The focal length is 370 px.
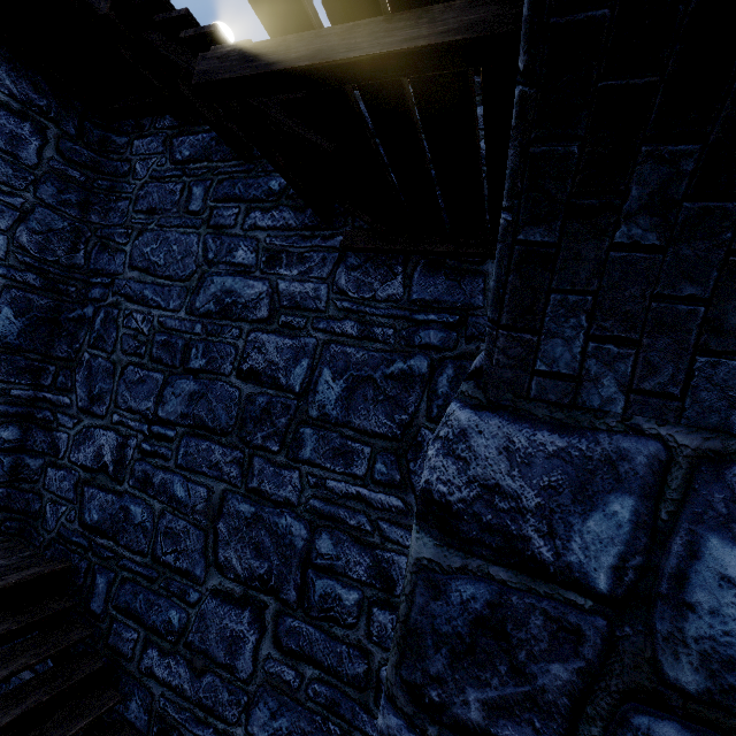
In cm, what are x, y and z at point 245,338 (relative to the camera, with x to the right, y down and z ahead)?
(-136, -32, 407)

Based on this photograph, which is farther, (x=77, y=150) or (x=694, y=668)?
(x=77, y=150)

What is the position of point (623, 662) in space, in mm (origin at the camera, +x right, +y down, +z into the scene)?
(898, 1035, 1291)

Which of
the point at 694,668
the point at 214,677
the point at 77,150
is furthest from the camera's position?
the point at 77,150

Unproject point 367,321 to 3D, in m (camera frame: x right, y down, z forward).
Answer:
(-0.01, -0.45, 3.59)

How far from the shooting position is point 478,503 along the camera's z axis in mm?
1525

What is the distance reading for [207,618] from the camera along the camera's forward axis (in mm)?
3746

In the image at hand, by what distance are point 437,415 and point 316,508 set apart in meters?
1.46

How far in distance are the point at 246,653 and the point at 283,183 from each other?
4.90m

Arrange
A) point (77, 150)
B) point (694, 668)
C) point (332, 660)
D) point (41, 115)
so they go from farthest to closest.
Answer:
point (77, 150), point (41, 115), point (332, 660), point (694, 668)

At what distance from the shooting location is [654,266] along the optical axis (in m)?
1.31

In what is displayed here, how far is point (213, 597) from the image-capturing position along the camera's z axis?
3.76 meters

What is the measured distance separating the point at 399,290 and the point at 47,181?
199 inches

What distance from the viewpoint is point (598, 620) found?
133 centimetres

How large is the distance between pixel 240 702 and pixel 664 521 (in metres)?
4.10

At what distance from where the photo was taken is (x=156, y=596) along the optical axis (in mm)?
4000

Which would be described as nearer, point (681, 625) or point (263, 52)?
point (681, 625)

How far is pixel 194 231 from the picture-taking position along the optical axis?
4578 mm

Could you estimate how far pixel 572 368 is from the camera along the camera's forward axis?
146 cm

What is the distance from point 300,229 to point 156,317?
7.13ft

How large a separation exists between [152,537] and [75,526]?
130 cm

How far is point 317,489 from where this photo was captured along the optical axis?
3525 millimetres

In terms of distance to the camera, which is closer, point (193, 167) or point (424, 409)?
point (424, 409)
